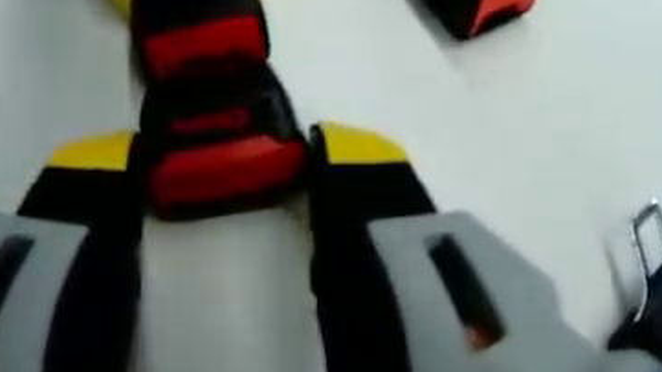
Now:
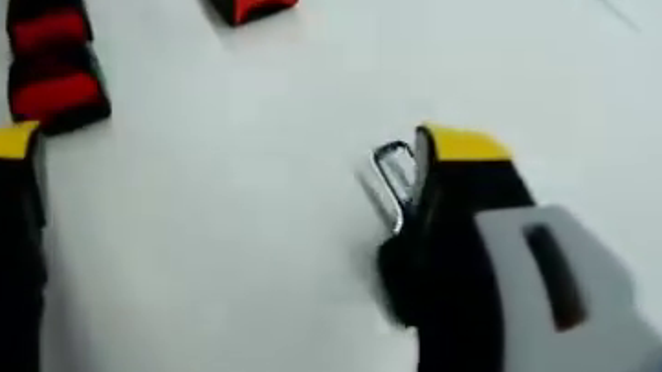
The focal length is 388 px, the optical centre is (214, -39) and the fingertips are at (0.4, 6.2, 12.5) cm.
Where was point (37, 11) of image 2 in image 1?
[183, 19]
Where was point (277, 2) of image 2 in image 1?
[514, 7]
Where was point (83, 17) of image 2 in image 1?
[258, 23]
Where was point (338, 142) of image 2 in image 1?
[601, 207]
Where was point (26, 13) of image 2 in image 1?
[165, 19]
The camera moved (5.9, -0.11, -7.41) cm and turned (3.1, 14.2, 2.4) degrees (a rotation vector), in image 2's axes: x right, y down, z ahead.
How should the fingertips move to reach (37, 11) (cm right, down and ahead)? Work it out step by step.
Match in image 1: (183, 19)
Lens distortion: too large to triangulate
Depth by eye ≈ 20.3 cm
Right of the camera ≈ -10.1 cm
Down from the camera ≈ 2.8 cm
From the fingertips = (right, down, depth) - fingertips = (-10.1, 2.8, 20.3) - (0.4, 6.2, 12.5) = (-10.5, -3.4, 7.8) cm
Would the fingertips close on that exact spot? no
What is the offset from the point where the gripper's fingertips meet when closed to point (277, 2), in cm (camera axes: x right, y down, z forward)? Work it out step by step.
Match in image 1: (514, 7)
Lens distortion: too large to triangulate
Depth by eye ≈ 23.5 cm
Right of the camera = (x - centre x) · depth / focal length = (277 - 214) · 23.5 / 388 = 3.8 cm
Down from the camera = (y - centre y) · depth / focal length = (2 - (-39)) · 23.5 / 388 = 2.5 cm
From the fingertips = (right, down, depth) - fingertips = (3.8, 2.5, 23.5) - (0.4, 6.2, 12.5) = (3.4, -3.7, 11.0) cm
Would the fingertips close on that exact spot? no
